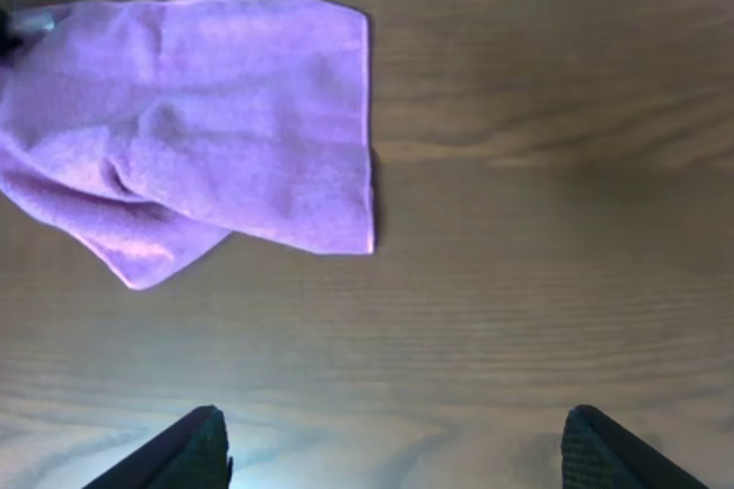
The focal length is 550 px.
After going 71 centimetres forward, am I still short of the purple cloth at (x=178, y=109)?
No
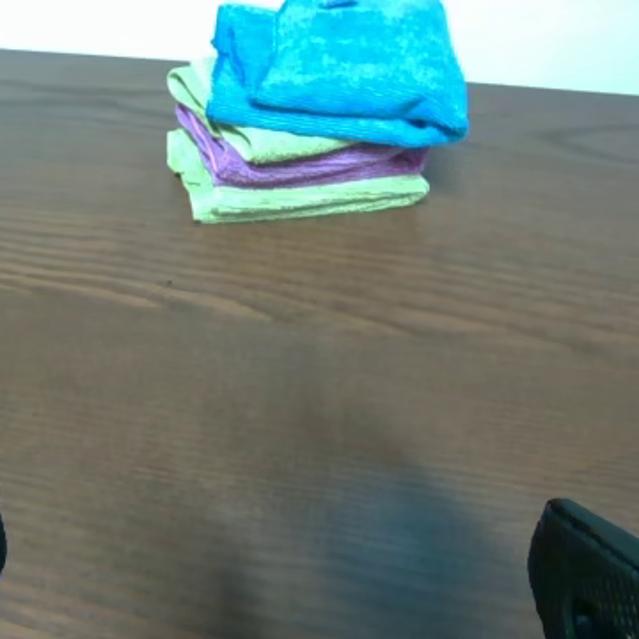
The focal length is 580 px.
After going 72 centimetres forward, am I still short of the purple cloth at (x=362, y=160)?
No
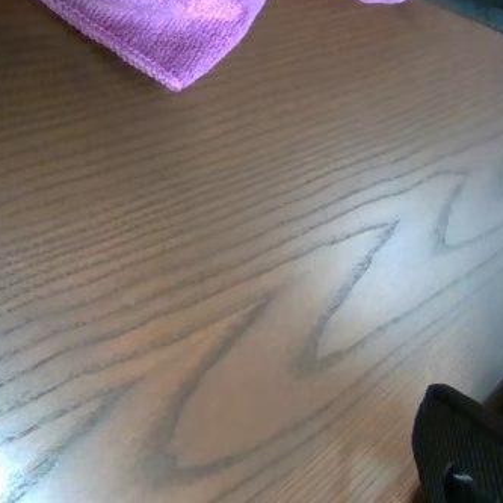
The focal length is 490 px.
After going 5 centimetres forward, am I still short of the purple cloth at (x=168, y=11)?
Yes
